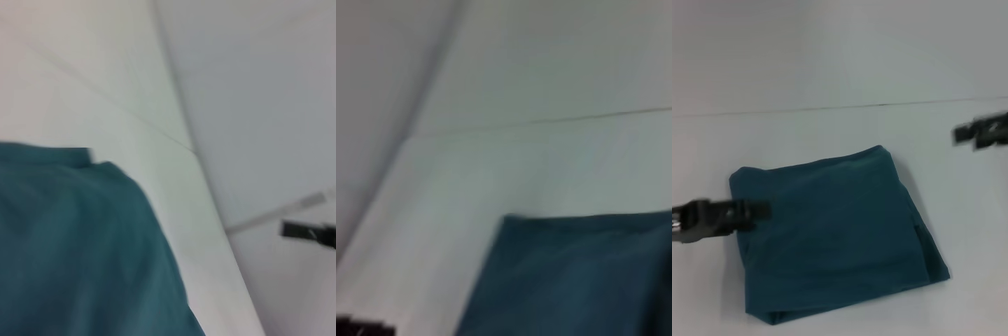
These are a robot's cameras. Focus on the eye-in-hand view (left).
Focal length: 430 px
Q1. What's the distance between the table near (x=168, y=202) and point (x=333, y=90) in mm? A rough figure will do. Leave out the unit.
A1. 415

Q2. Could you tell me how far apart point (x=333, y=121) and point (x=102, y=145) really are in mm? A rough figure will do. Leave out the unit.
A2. 490

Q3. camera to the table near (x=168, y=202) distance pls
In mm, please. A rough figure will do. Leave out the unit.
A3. 618

